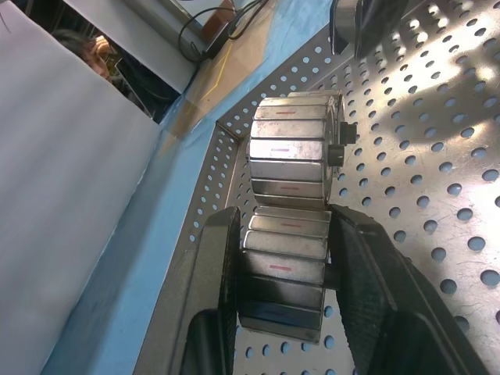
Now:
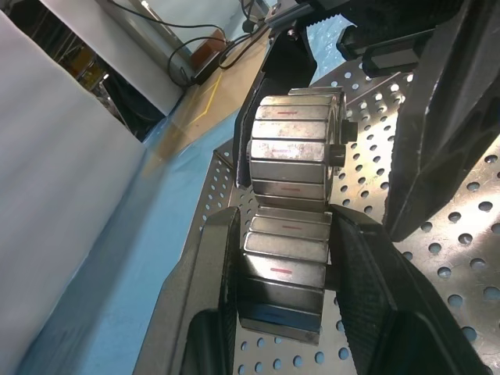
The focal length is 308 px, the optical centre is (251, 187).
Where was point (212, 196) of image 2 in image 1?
[215, 167]
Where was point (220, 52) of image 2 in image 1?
[229, 22]
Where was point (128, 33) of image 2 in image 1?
[137, 13]
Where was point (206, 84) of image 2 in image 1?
[218, 57]
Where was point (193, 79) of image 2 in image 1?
[204, 53]
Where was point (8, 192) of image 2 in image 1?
[36, 177]
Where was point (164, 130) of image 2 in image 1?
[179, 108]
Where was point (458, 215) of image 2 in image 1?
[447, 163]
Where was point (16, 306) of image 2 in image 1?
[53, 280]
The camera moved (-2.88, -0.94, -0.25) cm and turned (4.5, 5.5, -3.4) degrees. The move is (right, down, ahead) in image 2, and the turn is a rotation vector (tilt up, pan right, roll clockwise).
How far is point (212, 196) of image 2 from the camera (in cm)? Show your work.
Match in image 1: (215, 167)
Lens distortion: small
With the camera's turn undone = (215, 167) rotated by (-4.5, -5.5, 3.4) degrees = (185, 188)
Disparity in x = 185 − 212 = -27 px
Pixels from centre = 185 − 251 = -66 px
Depth = (focal length × move right − pixels from centre × move ahead) ÷ disparity = (308 × (-2.88) − (-66) × (-0.25)) ÷ (-27) = (-887.04 − 16.5) ÷ (-27) = -903.54 ÷ (-27) = 33.5 cm
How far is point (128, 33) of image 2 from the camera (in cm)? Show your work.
Match in image 1: (137, 13)
Lens distortion: small
With the camera's turn undone = (137, 13) rotated by (-4.5, -5.5, 3.4) degrees = (118, 30)
Disparity in x = 118 − 128 = -10 px
Pixels from centre = 118 − 251 = -133 px
Depth = (focal length × move right − pixels from centre × move ahead) ÷ disparity = (308 × (-2.88) − (-133) × (-0.25)) ÷ (-10) = (-887.04 − 33.25) ÷ (-10) = -920.29 ÷ (-10) = 92.0 cm
